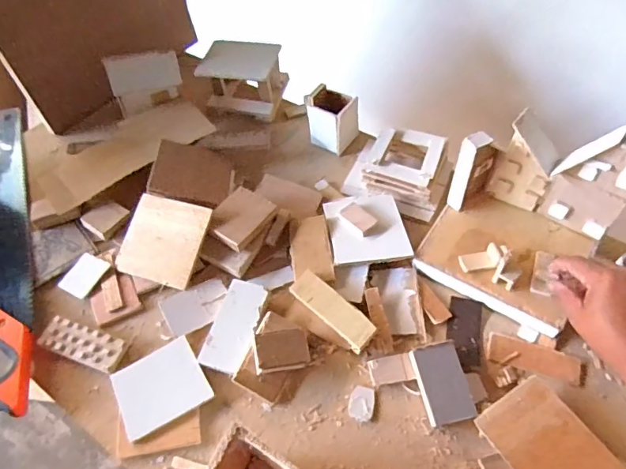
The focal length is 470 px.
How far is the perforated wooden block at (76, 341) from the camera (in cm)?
52.1
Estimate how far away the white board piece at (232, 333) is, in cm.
51.8
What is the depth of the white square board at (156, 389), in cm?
48.4
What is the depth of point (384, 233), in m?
0.58
